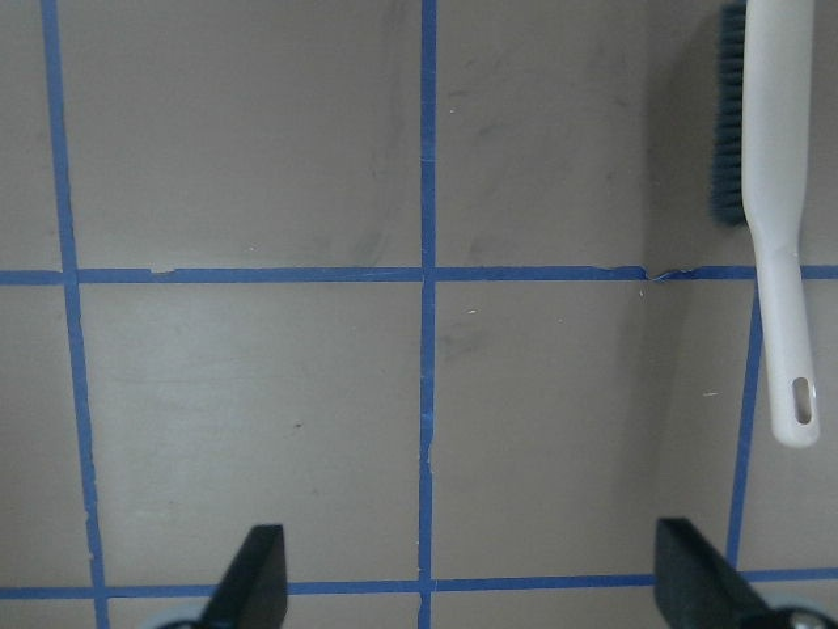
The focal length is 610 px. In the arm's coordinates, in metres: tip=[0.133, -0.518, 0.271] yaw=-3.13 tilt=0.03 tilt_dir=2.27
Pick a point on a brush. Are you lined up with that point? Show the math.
Brush: at (773, 195)
Where the gripper would land: (433, 352)
Error right in the picture ≈ 0.206 m
Error up in the picture ≈ 0.103 m
Picture right, in the arm's axes = (cos(yaw), sin(yaw)) = (cos(-3.13), sin(-3.13)) = (-1.000, -0.012)
Picture up, in the arm's axes = (-sin(yaw), cos(yaw)) = (0.012, -1.000)
Move = error right × picture right + error up × picture up = 0.206 × (-1.000, -0.012) + 0.103 × (0.012, -1.000) = (-0.205, -0.105) m
New position = tip + move = (0.133, -0.518) + (-0.205, -0.105) = (-0.072, -0.623) m
Distance to move = √((-0.205)² + (-0.105)²) = 0.230 m
Lined up (within 0.02 m)? 0.230 ≥ 0.02, so no
